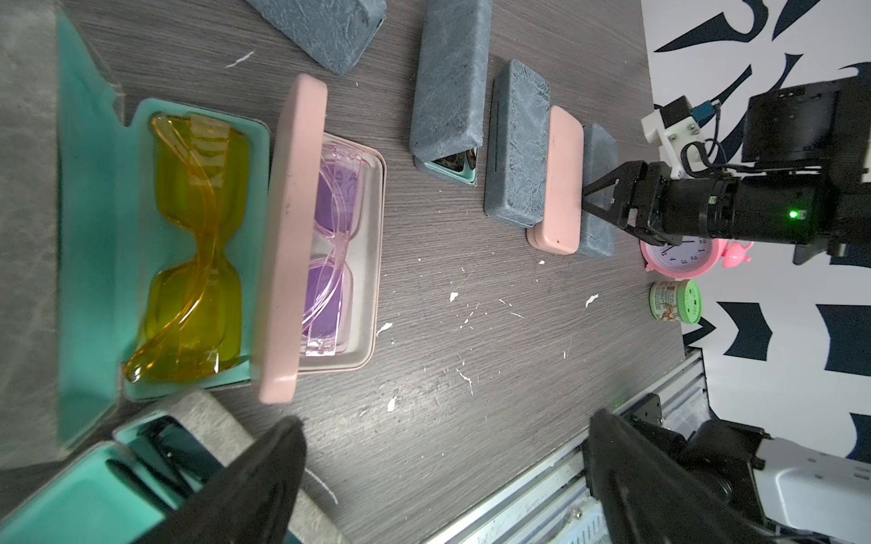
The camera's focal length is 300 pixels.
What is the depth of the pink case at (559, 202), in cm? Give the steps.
True span ≈ 16.7 cm
Edges: (549, 252), (576, 119)
Span in pixels = √((576 − 549)² + (252 − 119)²) = 136 px
Distance = focal length × true span ÷ span in pixels = 300 × 16.7 ÷ 136 = 36.8 cm
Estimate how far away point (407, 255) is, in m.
0.277
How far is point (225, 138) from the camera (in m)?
0.192
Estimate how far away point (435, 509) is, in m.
0.274
